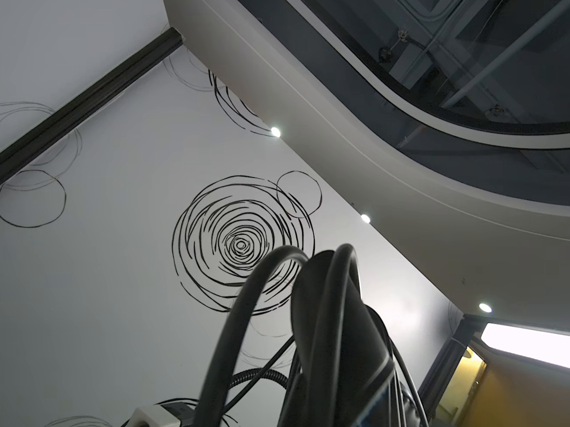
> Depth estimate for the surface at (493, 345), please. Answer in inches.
23.3in.
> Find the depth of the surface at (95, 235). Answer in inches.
26.4in.
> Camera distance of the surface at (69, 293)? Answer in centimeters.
64.3cm.
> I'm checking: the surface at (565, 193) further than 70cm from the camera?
Yes.
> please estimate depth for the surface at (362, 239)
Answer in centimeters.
74.8cm.
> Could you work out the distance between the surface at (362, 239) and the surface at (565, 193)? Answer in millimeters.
1790mm.
